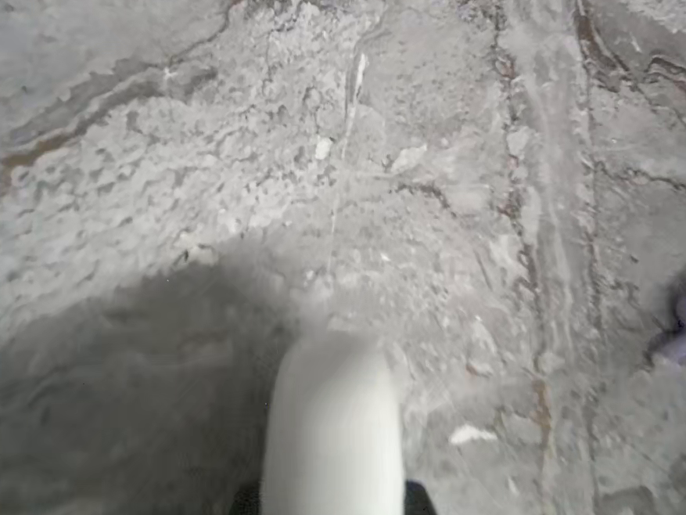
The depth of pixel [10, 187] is 10 cm.
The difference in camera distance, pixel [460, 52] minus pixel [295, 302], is 4 cm.
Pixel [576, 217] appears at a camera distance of 17 cm.
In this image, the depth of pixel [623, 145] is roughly 19 cm.
